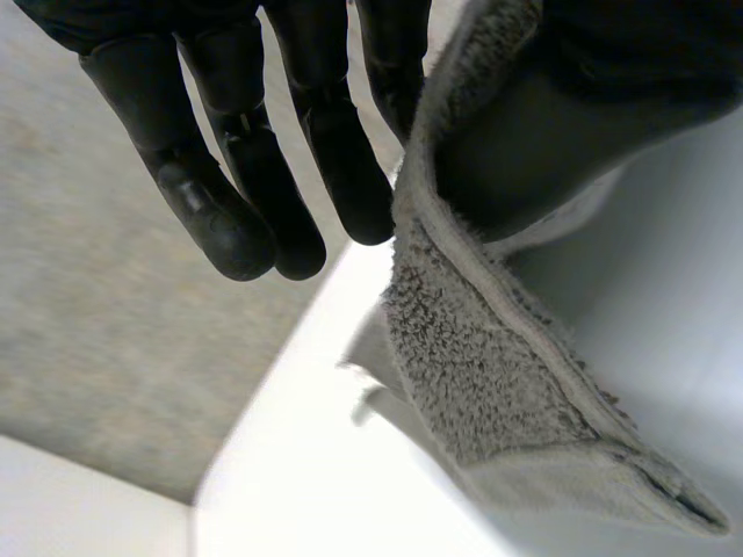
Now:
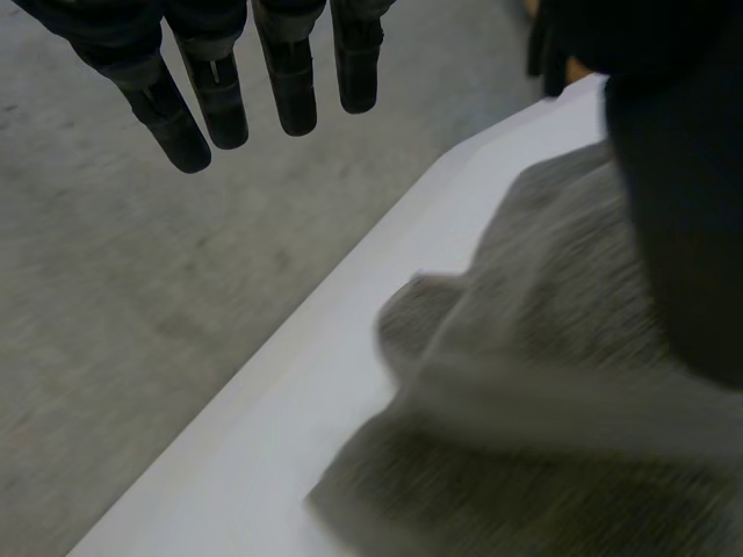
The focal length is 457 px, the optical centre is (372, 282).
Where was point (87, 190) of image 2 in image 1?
out of view
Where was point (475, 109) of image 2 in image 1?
out of view
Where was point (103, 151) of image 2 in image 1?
out of view
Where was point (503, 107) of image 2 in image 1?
out of view
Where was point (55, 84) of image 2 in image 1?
out of view
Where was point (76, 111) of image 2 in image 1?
out of view
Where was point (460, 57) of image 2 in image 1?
out of view
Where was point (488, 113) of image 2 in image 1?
out of view
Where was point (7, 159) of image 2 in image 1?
out of view
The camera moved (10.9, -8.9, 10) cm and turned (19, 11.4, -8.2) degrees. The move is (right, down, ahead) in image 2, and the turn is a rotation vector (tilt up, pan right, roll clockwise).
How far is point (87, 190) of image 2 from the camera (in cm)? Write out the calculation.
Same point in image 1: out of view, so can't triangulate
Depth by eye ≈ 57.2 cm
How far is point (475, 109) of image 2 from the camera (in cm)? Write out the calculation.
Same point in image 1: out of view, so can't triangulate
Depth by eye ≈ 102.1 cm
